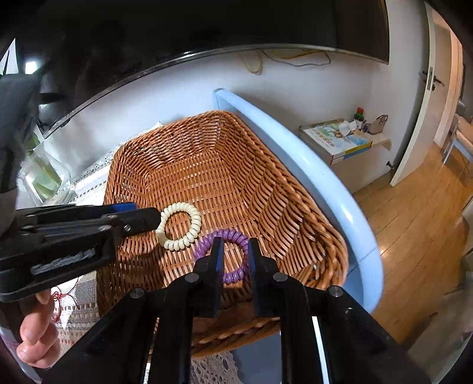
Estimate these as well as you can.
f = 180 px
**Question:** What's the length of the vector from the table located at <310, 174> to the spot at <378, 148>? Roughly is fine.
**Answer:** 112 cm

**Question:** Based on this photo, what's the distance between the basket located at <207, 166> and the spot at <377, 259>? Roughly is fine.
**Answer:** 24 cm

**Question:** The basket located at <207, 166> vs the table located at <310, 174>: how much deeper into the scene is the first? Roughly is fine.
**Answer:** 12 cm

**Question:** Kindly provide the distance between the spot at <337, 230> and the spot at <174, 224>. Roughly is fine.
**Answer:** 16 cm

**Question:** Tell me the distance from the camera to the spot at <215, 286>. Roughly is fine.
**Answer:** 8 cm

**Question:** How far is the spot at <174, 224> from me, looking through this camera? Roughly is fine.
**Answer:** 20 cm

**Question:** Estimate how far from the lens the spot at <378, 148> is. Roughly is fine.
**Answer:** 85 cm

